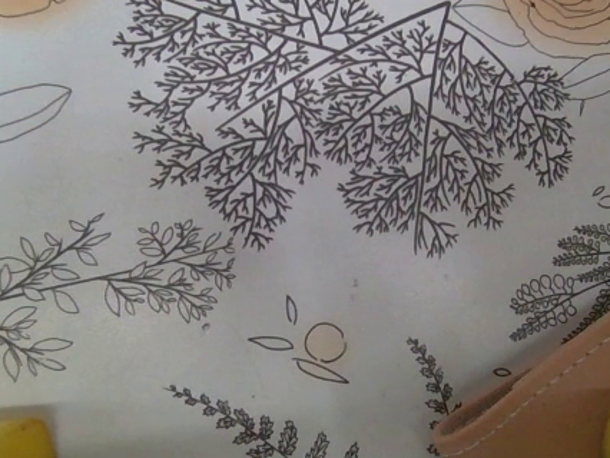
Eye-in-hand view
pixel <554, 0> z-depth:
0.108 m
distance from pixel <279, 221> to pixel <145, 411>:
0.041 m
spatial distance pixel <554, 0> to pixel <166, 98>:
0.077 m
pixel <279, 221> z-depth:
0.101 m
